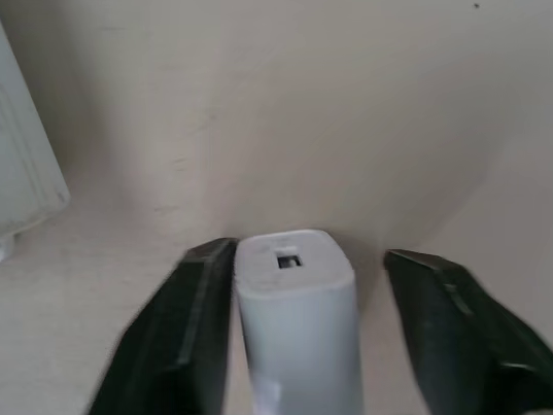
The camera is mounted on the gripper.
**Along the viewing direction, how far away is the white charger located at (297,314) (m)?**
around 0.076m

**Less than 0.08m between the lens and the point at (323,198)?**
no

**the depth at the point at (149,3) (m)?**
around 0.091m

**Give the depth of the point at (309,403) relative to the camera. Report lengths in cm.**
around 8.0cm

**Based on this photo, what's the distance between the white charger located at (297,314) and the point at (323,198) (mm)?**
around 38mm

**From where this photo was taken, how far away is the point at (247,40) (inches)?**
around 3.7in

